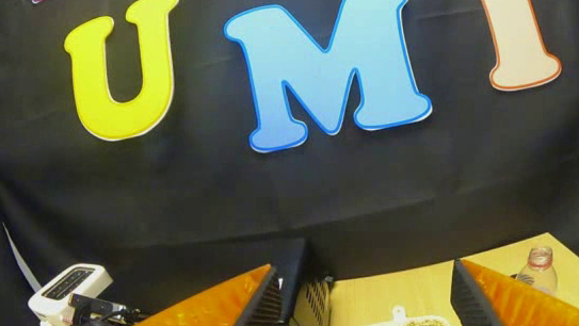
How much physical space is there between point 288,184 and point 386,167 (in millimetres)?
187

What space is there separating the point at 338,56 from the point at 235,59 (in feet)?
0.629

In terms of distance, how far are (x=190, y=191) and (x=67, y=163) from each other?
314 mm

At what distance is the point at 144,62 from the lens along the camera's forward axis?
623mm

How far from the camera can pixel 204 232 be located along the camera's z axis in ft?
2.304

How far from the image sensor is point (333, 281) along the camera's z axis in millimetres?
692

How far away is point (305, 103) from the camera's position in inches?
23.50

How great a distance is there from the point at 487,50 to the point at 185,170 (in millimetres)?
644

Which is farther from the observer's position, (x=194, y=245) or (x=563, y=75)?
(x=194, y=245)

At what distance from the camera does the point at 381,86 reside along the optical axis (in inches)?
22.33

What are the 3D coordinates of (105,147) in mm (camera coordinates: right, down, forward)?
(-404, -25, 662)

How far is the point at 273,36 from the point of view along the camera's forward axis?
1.889 feet

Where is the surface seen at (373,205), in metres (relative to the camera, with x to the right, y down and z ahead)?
(0.158, 0.093, 0.632)

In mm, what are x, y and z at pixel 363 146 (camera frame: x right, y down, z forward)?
(132, -33, 605)

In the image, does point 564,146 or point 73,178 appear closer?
point 564,146

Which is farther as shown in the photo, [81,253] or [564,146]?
[81,253]

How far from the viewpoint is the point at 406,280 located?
63.9 cm

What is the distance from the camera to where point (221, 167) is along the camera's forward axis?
65.8 cm

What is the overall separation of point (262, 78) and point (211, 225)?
35.3 cm

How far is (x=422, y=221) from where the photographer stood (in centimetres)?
62.8

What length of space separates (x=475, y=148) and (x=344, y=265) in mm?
378
